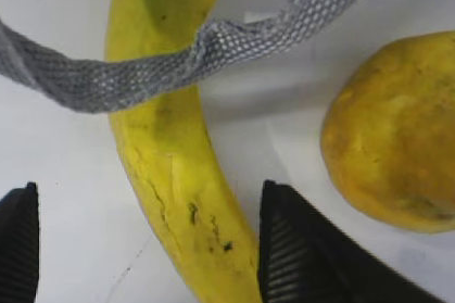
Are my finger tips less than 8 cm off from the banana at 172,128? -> yes
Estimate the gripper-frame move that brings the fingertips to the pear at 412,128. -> Using the gripper's own axes, the move from the fingertips to the pear at 412,128 is 8.1 cm to the right, 0.1 cm up and 4.3 cm forward.
